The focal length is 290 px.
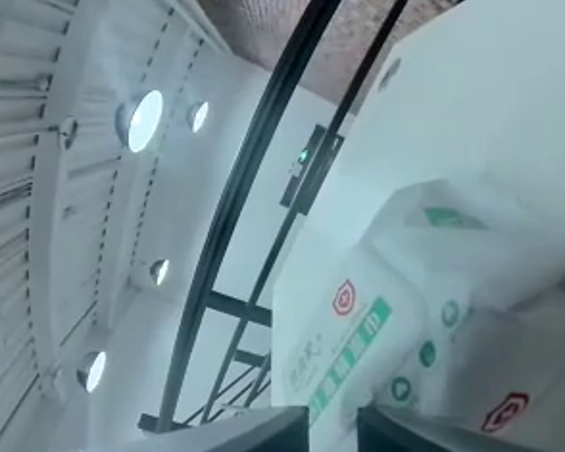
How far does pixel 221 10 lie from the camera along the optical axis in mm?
2976

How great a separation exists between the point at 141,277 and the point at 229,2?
5896 millimetres

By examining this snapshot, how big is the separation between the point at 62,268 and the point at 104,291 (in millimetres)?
1586

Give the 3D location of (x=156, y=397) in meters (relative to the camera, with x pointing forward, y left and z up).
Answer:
(4.616, 2.364, -2.977)

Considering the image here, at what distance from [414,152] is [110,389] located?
5.866 metres

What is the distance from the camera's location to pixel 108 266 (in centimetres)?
496.7

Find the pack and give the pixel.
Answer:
(381, 324)

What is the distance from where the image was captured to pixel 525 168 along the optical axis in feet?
0.423

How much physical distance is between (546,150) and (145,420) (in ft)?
13.811

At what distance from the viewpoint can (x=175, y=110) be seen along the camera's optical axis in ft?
18.448

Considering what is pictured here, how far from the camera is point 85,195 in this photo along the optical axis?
3776 mm

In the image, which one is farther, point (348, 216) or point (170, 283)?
point (170, 283)

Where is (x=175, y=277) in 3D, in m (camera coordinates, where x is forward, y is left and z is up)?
(6.661, 2.500, -1.161)

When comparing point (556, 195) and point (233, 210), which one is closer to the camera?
point (556, 195)

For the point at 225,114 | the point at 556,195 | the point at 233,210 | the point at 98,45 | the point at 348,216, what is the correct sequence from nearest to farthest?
1. the point at 556,195
2. the point at 348,216
3. the point at 233,210
4. the point at 98,45
5. the point at 225,114

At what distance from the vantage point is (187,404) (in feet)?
15.105

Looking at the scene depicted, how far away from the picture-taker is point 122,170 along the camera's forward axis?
14.674 feet

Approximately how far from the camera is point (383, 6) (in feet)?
4.775
